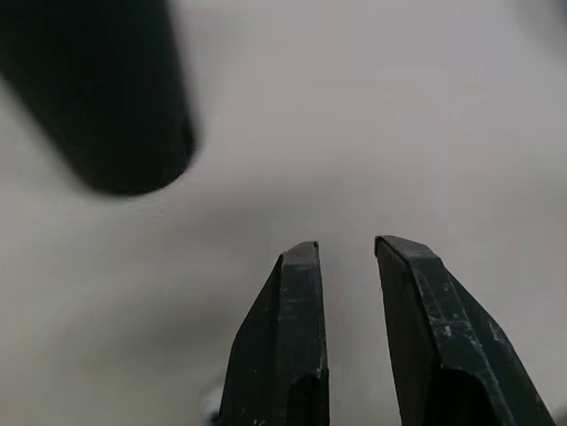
Measured from the camera, point (497, 328) is 67 millimeters away.
Point (171, 169) is farther from the camera than point (429, 296) by 131 millimeters.
Of point (94, 190) and point (420, 320), the one with the larger depth is point (94, 190).
Point (428, 253) appears at a camera distance of 84 millimeters.
The distance between the lens and point (441, 302) is 71 millimeters.
Taking depth into account, point (171, 169) and point (441, 302) are 157 millimeters apart.
